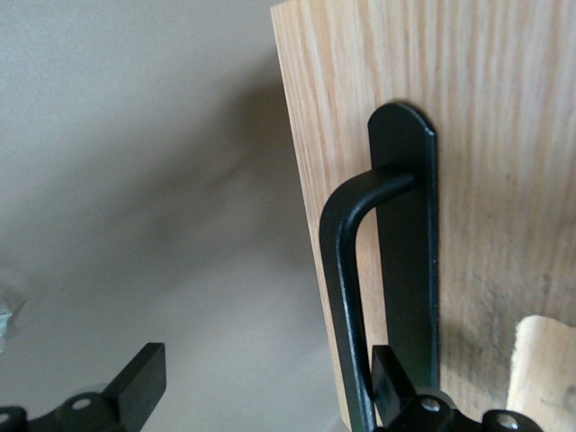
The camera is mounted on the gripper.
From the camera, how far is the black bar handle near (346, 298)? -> Its depth is about 12.7 cm.
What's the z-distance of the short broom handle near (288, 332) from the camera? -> No short broom handle in view, so I can't say.
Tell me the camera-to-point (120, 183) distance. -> Roughly 30.8 cm from the viewpoint.
